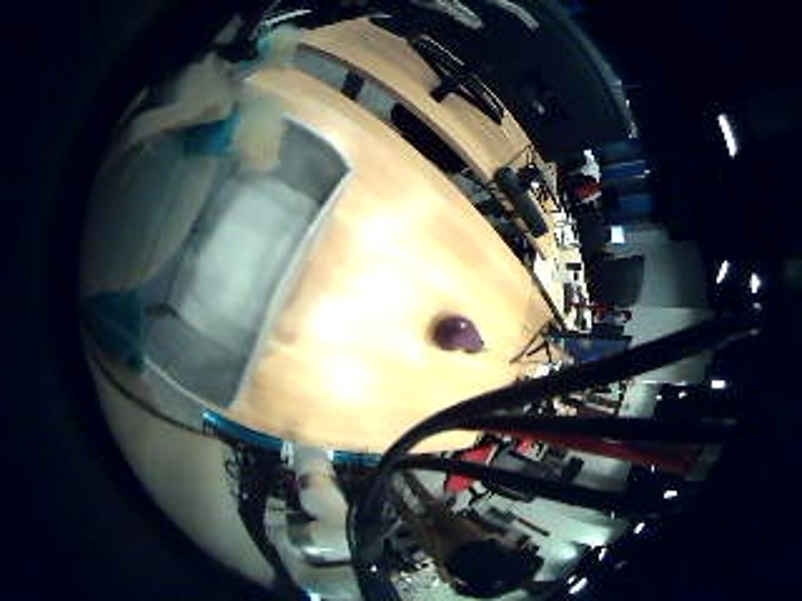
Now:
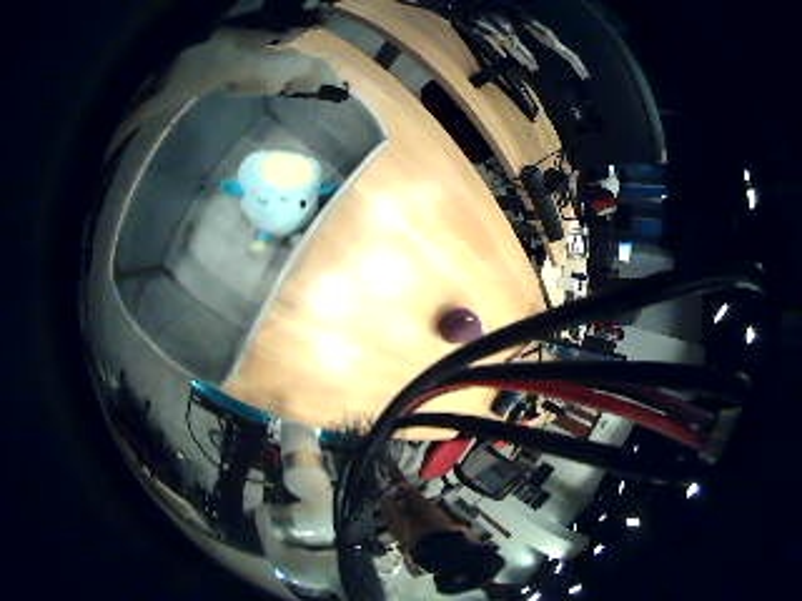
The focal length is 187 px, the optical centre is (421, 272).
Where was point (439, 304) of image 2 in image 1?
[434, 315]
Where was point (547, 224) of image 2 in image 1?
[530, 220]
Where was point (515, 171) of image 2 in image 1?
[488, 175]
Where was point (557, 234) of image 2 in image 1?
[542, 228]
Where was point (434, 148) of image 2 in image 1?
[407, 167]
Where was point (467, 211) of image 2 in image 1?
[447, 221]
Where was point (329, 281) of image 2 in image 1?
[322, 306]
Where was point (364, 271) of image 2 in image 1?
[354, 292]
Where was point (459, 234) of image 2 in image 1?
[443, 244]
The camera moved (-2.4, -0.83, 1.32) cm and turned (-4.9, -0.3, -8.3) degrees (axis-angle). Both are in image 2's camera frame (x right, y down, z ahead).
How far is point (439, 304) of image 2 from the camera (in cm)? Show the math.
Match in image 1: (434, 315)
Lens distortion: small
Without the rotation = (434, 315) rotated by (4.9, 0.3, 8.3) degrees = (430, 300)
Disparity in x = 430 − 439 = -9 px, too small to triangulate
Depth ≈ 45.5 cm
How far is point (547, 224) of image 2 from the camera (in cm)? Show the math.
Match in image 1: (530, 220)
Lens distortion: too large to triangulate
Depth ≈ 53.5 cm
